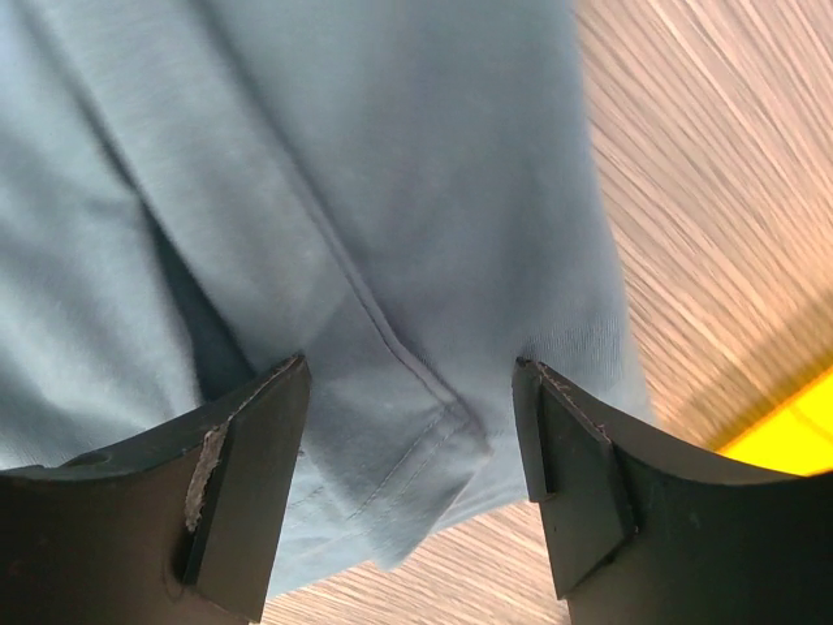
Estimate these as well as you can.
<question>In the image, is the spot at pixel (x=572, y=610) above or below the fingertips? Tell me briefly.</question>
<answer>In the image, the spot at pixel (x=572, y=610) is below the fingertips.</answer>
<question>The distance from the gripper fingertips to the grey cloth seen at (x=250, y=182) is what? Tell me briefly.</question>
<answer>The fingertips are 6.7cm from the grey cloth seen at (x=250, y=182).</answer>
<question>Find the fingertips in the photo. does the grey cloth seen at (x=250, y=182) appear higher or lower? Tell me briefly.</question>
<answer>In the photo, the grey cloth seen at (x=250, y=182) appears higher than the fingertips.</answer>
